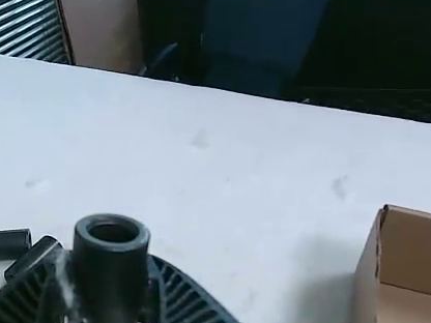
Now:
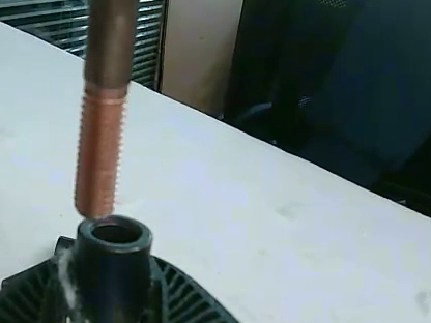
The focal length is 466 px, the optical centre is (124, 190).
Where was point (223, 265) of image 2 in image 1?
[146, 212]
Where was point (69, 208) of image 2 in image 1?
out of view
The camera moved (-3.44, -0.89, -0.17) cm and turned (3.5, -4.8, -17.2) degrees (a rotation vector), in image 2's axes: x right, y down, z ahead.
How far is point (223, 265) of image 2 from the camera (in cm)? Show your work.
Match in image 1: (146, 212)
Lens distortion: small
Corrected for the turn = (146, 212) rotated by (-3.5, 4.8, 17.2) degrees = (173, 252)
Disparity in x = 173 - 223 = -50 px
Pixels from centre = 173 - 124 = 49 px
Depth = (focal length × move right - pixels from centre × move ahead) / disparity = (466 × (-3.44) - 49 × (-0.17)) / (-50) = (-1603.04 - (-8.33)) / (-50) = -1594.71 / (-50) = 31.9 cm
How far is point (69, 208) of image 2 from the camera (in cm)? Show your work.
Match in image 1: out of view, so can't triangulate
Depth ≈ 35.7 cm
